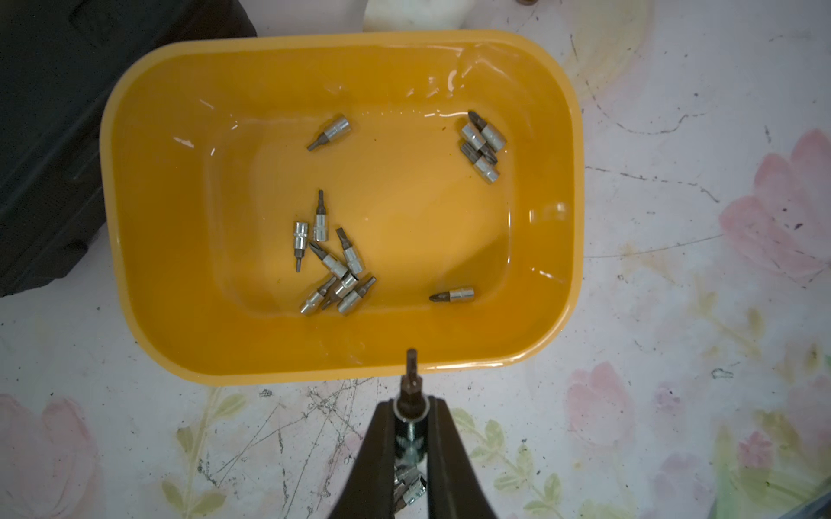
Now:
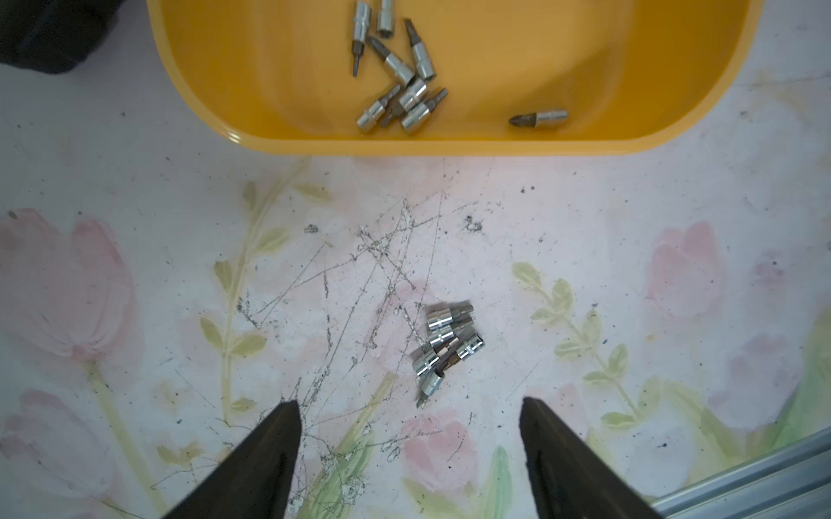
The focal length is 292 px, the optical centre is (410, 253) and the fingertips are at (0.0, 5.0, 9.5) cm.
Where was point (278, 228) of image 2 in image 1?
[236, 394]
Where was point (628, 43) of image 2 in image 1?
[515, 236]
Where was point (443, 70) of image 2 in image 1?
[371, 262]
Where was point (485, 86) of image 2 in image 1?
[406, 272]
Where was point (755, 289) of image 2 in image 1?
[659, 415]
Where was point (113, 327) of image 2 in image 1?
[76, 497]
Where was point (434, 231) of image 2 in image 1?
[375, 387]
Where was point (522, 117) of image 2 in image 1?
[438, 296]
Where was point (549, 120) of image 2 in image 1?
[460, 298]
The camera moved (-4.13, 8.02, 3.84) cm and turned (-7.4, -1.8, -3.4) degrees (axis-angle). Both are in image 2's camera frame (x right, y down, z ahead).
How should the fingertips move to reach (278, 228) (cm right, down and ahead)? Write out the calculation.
In image 1: (236, 394)
Lens distortion: small, but non-square pixels can throw off triangulation
Depth by eye ≈ 20.1 cm
Right of the camera = (x − centre x) × depth ÷ focal length = (278 − 410) × 20.1 ÷ 292 = -9.1 cm
Down from the camera = (y − centre y) × depth ÷ focal length = (228 − 253) × 20.1 ÷ 292 = -1.7 cm
From the fingertips = (right, down, depth) − fingertips = (-9.1, -1.7, 20.1) − (0.0, 5.0, 9.5) = (-9.1, -6.7, 10.6) cm
Is that point where the fingertips would close? no
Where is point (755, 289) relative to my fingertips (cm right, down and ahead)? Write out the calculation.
In image 1: (659, 415)
Lens distortion: small
With the camera's turn undone = (659, 415) rotated by (7.4, 1.8, 3.4) degrees = (650, 386)
Parallax in x = 650 − 755 = -105 px
Pixels from centre = 650 − 410 = 240 px
Depth = (focal length × move right − pixels from centre × move ahead) ÷ parallax = (292 × (-4.13) − 240 × 3.84) ÷ (-105) = (-1205.96 − 921.6) ÷ (-105) = -2127.56 ÷ (-105) = 20.3 cm
Right of the camera ≈ 24.1 cm
Down from the camera ≈ 2.4 cm
From the fingertips = (right, down, depth) − fingertips = (24.1, 2.4, 20.3) − (0.0, 5.0, 9.5) = (24.1, -2.6, 10.8) cm
Is that point where the fingertips would close? no
